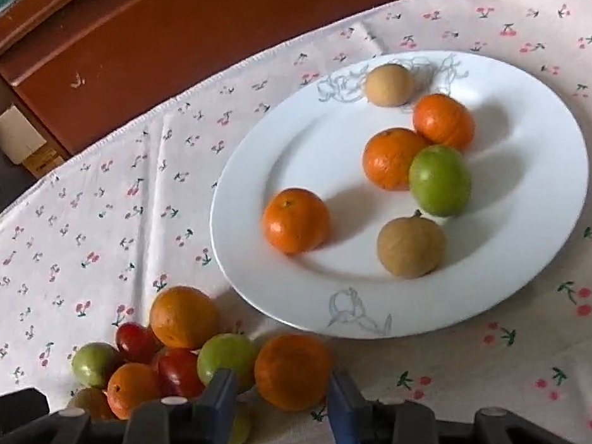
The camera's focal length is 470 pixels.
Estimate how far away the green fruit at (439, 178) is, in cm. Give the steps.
Actual size ≈ 3.3 cm
Edge pixels: (439, 144), (439, 218)
Size in the image = 218 − 144 = 74 px
Distance = focal length × actual size / size in the image = 470 × 3.3 / 74 = 21.0 cm
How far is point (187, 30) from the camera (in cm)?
35.6
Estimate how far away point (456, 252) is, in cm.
19.6
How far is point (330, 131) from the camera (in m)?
0.28
